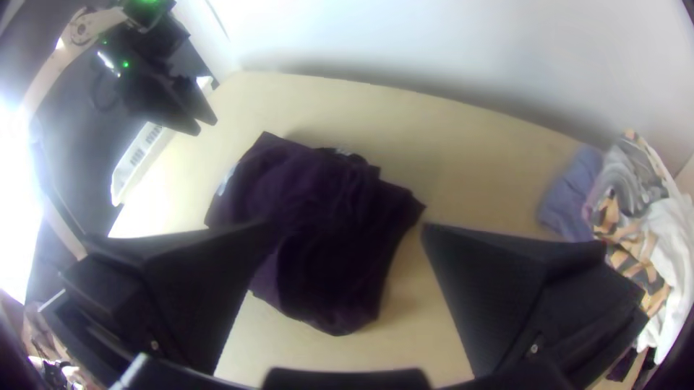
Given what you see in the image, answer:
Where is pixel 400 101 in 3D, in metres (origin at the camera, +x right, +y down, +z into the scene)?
(0.095, -0.115, 0.429)

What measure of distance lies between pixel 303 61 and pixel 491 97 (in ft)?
2.17

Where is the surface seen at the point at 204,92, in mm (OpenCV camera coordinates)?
(-472, -243, 698)

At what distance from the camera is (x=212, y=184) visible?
44.4 centimetres

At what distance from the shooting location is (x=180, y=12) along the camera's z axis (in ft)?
3.44

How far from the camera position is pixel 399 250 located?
11.24 inches

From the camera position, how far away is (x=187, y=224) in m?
0.40

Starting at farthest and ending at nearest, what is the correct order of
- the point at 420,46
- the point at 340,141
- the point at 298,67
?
the point at 298,67 → the point at 420,46 → the point at 340,141

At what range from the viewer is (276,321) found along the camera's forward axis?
0.875ft

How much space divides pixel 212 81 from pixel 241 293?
32.97 inches

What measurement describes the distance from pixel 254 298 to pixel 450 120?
0.40 metres

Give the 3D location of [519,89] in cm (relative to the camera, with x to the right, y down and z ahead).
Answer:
(40.1, -17.9, 46.0)

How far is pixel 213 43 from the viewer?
45.43 inches

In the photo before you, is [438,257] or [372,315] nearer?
[438,257]

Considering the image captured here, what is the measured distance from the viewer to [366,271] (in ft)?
0.86

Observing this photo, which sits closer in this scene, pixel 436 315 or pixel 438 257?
pixel 438 257

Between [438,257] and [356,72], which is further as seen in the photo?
[356,72]

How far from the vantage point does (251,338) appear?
0.844 ft

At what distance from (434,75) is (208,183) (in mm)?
595

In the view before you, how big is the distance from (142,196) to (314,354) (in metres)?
0.62

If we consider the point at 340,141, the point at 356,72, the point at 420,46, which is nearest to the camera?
the point at 340,141

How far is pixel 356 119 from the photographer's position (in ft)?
1.42

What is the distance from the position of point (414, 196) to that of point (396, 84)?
0.47 m
